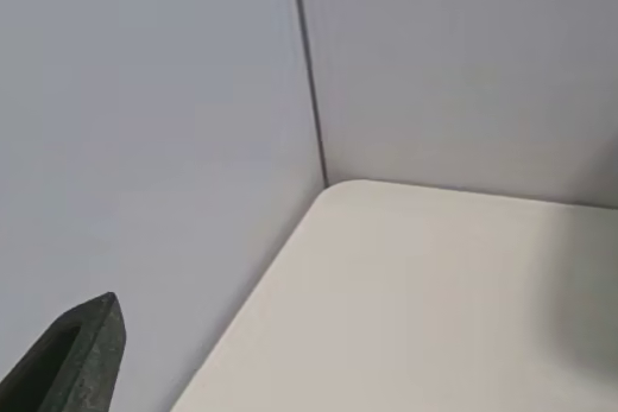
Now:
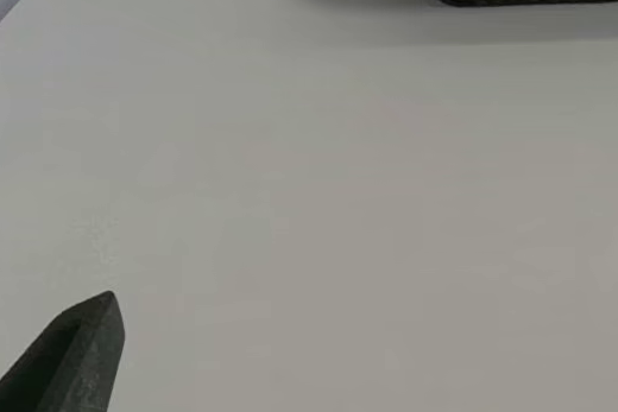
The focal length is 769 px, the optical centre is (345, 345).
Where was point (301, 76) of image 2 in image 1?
out of view
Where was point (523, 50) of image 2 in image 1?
out of view
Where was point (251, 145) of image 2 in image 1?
out of view
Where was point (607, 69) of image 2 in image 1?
out of view
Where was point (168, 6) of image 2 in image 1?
[409, 315]
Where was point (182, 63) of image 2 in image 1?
out of view
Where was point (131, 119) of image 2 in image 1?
out of view
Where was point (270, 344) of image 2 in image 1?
out of view
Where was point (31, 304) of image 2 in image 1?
out of view
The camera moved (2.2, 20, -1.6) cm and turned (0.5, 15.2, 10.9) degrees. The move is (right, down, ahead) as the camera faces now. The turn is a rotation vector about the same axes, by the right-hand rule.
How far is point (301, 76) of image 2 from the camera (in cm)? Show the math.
In image 1: out of view, so can't triangulate
Depth by eye ≈ 39.0 cm
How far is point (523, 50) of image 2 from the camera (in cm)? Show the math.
In image 1: out of view, so can't triangulate
Depth by eye ≈ 39.5 cm
